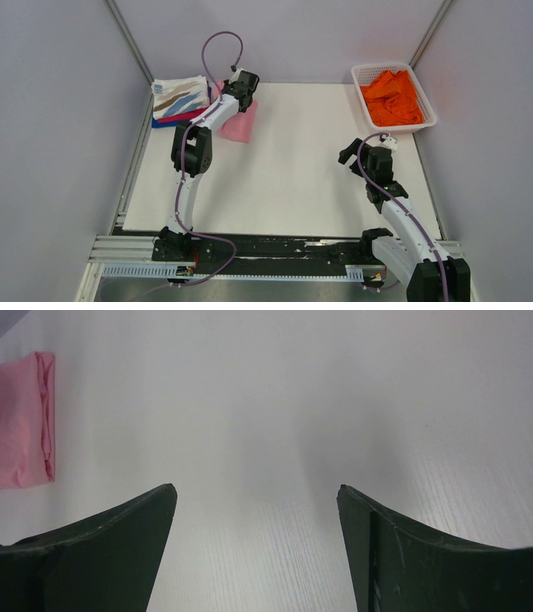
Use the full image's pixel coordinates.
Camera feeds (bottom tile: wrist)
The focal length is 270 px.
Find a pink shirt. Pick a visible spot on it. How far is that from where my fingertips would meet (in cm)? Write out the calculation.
Where the fingertips would meet: at (252, 492), depth ≈ 14.9 cm
Pink shirt: at (26, 417), depth ≈ 45.7 cm
Ahead = object depth - fingertip depth = 45.7 - 14.9 = 30.8 cm
Right of the fingertips ≈ -40.1 cm
Down from the fingertips ≈ -9.0 cm
Distance = √(ahead² + right² + down²) = √(30.8² + (-40.1)² + (-9.0)²) = 51.4 cm
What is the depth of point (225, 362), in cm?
29.3
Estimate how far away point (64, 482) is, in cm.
39.3
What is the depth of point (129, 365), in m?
0.359
